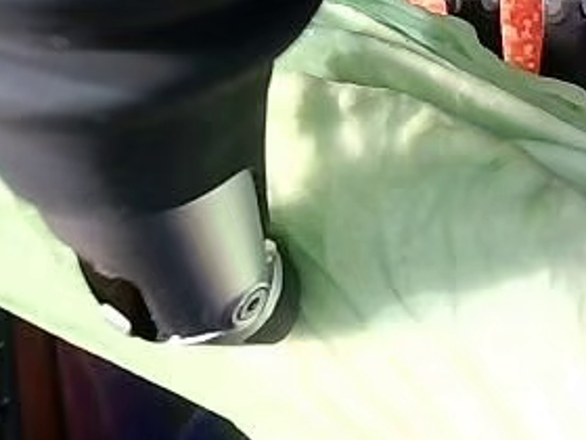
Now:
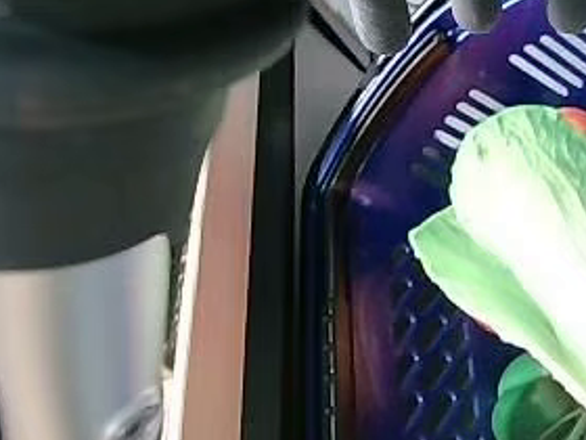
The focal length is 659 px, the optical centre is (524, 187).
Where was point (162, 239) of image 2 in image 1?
on the gripper
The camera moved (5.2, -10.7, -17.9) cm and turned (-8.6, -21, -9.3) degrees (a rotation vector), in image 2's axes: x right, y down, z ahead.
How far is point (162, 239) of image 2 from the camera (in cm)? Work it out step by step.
In image 1: it moves with the camera, so can't triangulate
Estimated depth ≈ 6.7 cm
